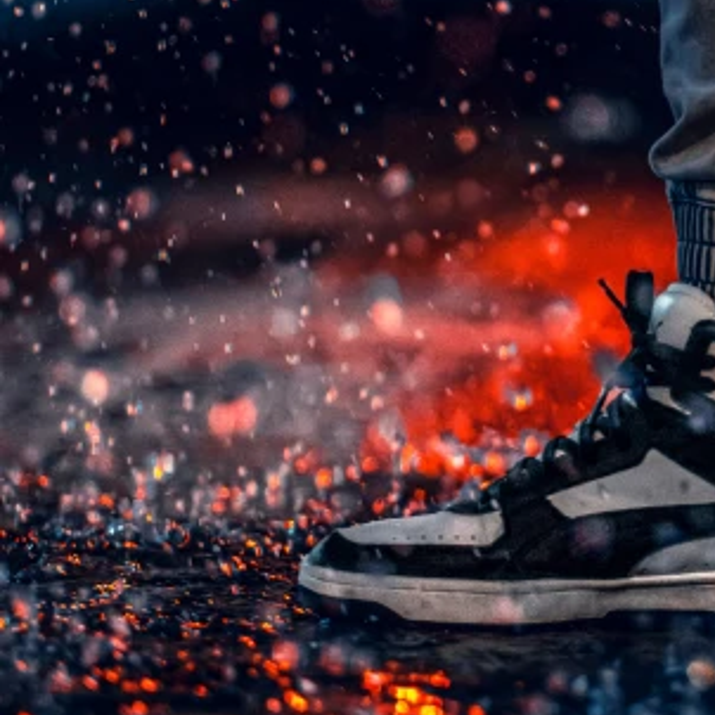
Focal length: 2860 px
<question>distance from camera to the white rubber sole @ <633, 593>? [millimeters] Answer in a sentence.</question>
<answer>The white rubber sole @ <633, 593> has a depth from the camera of 1387 mm.</answer>
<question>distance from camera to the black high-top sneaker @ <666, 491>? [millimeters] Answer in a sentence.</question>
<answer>The black high-top sneaker @ <666, 491> has a depth from the camera of 1400 mm.</answer>
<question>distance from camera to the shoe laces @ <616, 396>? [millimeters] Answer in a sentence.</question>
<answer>The shoe laces @ <616, 396> has a depth from the camera of 1437 mm.</answer>
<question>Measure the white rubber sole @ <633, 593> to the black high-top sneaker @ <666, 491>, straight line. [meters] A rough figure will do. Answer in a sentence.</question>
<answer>The segment joining the white rubber sole @ <633, 593> and the black high-top sneaker @ <666, 491> has a length of 0.05 m.</answer>
